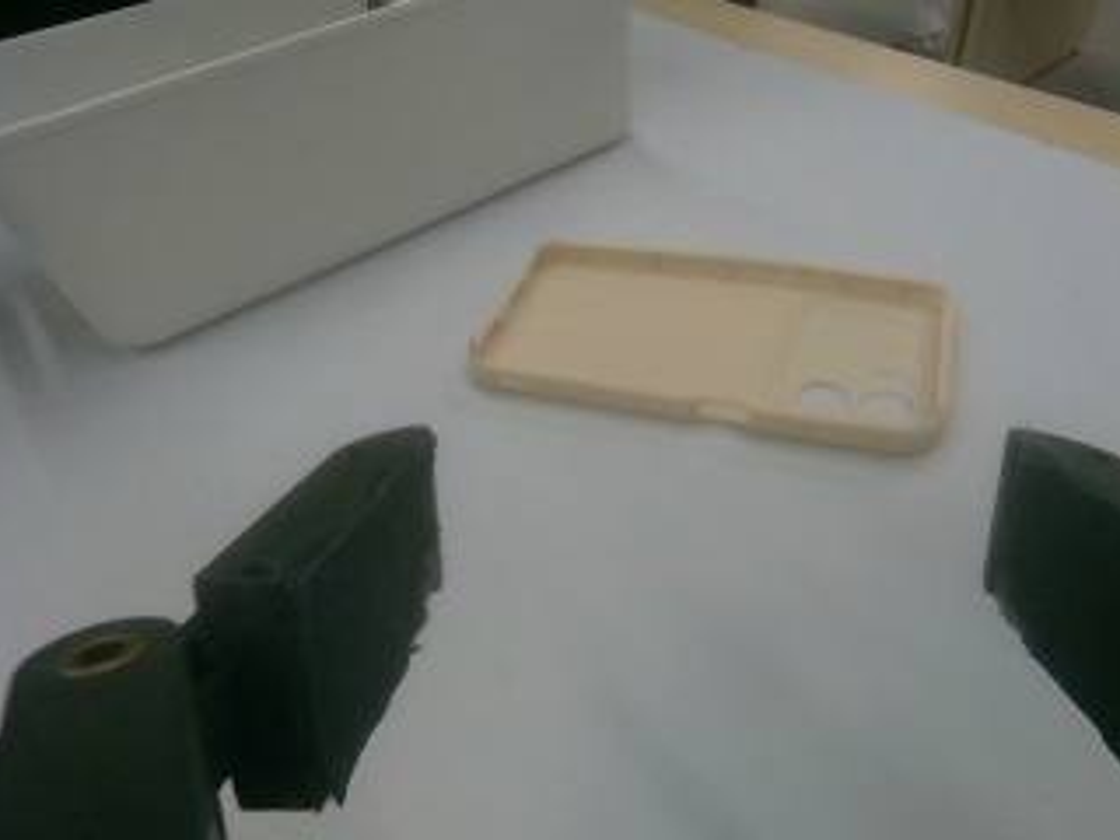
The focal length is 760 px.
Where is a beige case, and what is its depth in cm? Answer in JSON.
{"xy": [712, 341], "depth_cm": 28.4}
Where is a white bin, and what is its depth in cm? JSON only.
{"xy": [306, 159], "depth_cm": 29.7}
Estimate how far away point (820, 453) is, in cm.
24.4
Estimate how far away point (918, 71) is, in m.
0.48
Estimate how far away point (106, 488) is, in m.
0.26
